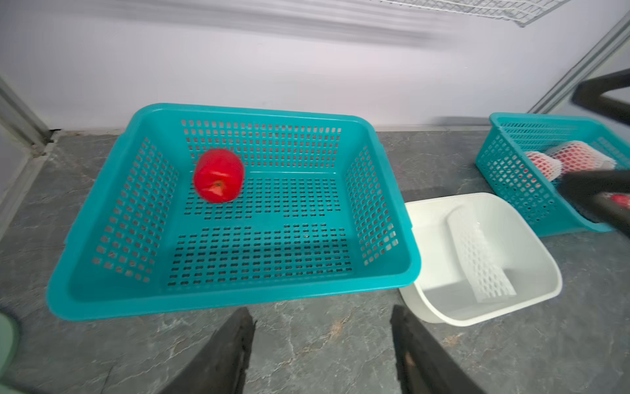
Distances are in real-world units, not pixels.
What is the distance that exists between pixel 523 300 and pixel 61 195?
67.5 cm

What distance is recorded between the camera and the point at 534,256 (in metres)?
0.35

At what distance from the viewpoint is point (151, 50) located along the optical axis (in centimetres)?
35.5

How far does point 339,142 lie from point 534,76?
58.9cm

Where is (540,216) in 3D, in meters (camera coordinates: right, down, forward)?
(0.401, 0.038, 0.397)

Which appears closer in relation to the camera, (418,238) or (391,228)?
(391,228)

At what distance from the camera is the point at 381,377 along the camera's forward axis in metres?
0.28

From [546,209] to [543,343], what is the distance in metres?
0.20

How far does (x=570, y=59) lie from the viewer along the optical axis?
0.56 m

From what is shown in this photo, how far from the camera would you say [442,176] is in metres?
0.49

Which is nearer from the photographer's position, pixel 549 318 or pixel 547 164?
pixel 549 318

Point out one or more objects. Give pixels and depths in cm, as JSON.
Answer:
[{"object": "bare red apple", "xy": [219, 175], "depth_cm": 31.4}]

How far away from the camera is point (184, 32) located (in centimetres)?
34.6

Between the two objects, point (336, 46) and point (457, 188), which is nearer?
point (336, 46)

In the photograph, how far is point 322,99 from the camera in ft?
1.60

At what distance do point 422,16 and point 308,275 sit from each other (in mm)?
473

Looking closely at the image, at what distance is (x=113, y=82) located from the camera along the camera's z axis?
1.230 ft

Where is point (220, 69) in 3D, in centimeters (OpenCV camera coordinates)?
(-17.5, -21.1, 39.7)
